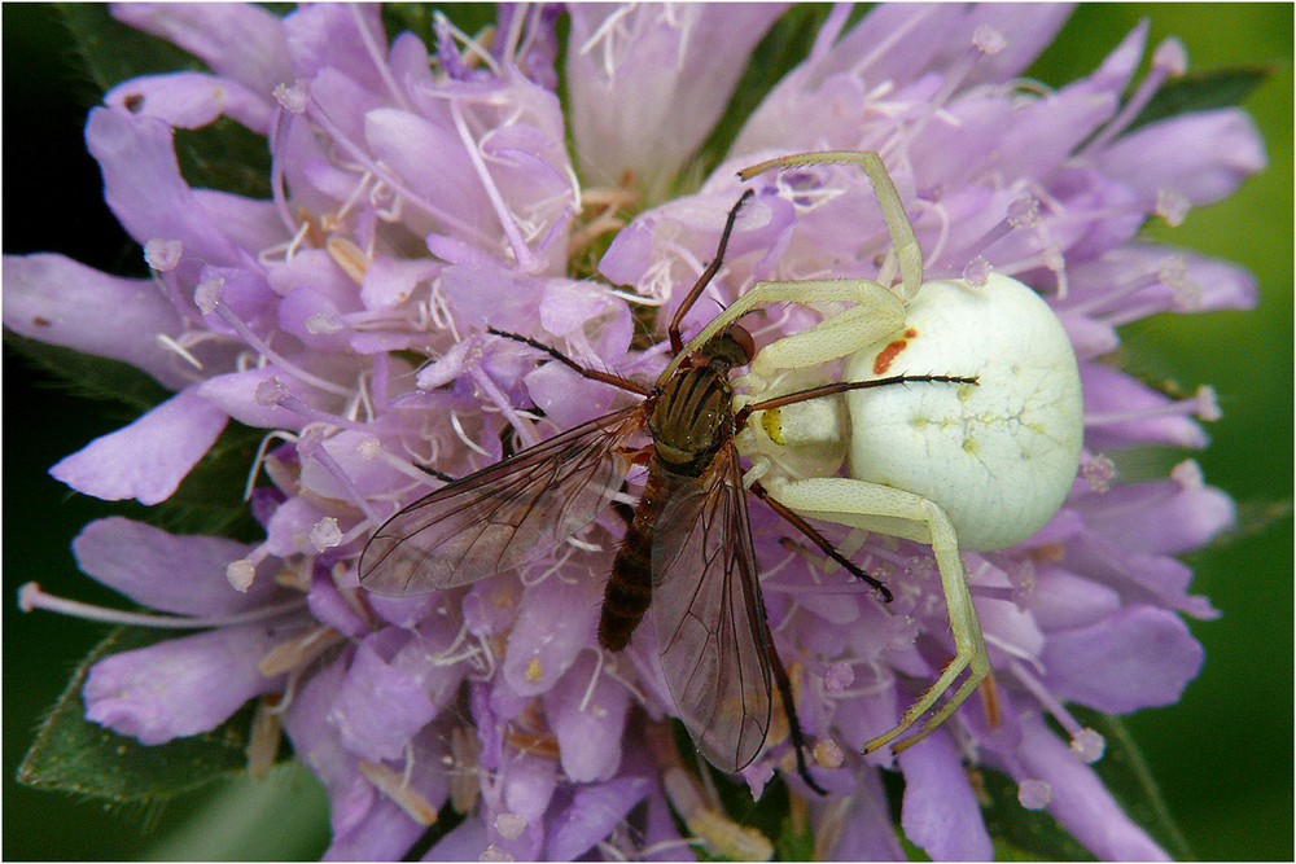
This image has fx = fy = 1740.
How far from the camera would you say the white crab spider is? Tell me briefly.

3.3 cm from the camera.

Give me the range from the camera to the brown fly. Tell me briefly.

3.3 cm.

